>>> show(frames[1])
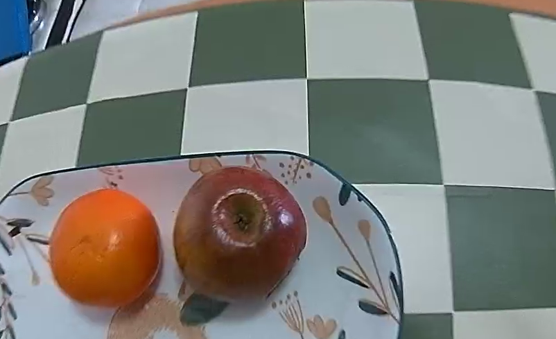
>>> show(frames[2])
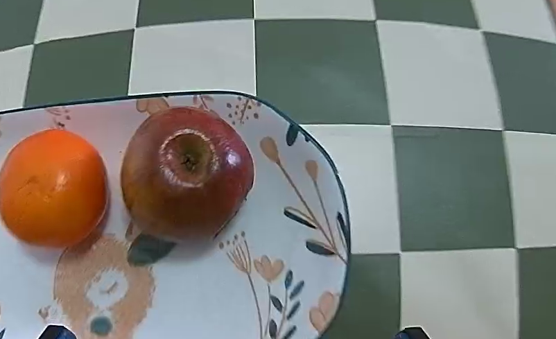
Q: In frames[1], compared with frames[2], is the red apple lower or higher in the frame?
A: lower
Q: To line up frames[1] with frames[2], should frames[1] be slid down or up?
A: up
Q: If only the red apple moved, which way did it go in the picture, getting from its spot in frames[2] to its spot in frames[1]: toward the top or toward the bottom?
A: toward the bottom
